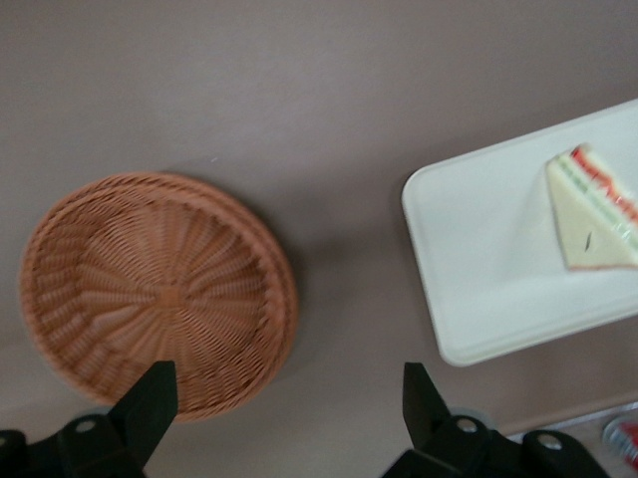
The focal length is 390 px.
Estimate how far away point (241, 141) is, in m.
0.424
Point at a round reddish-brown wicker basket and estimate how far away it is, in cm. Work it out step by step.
Pixel: (150, 268)
Opposite edges: (23, 262), (295, 324)
Size in the image = √((295 − 23)² + (324 − 262)²) = 279 px
Real size ≈ 28.6 cm
Distance from the camera = focal length × real size ÷ size in the image = 390 × 28.6 ÷ 279 = 40.0 cm
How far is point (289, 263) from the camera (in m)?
0.464
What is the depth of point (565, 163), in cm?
44.2
